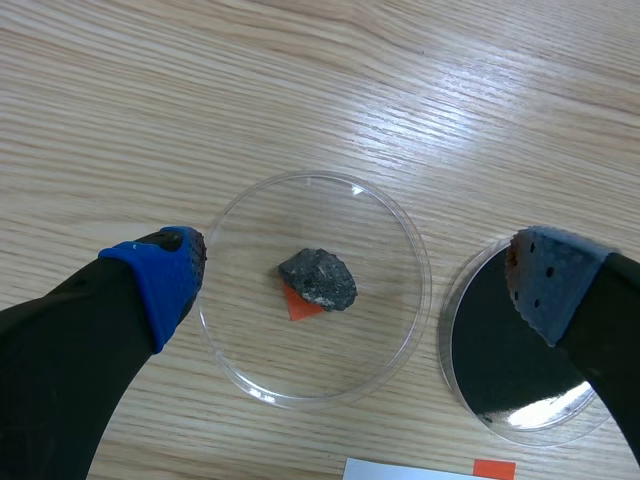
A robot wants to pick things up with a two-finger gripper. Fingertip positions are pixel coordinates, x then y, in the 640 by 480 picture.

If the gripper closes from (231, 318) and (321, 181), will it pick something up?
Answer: No

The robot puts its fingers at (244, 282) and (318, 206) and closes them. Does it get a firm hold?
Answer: No

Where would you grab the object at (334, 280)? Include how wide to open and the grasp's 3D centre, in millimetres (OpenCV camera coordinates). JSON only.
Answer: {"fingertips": [[282, 316], [353, 239]], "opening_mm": 43, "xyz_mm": [-2, 13, 161]}

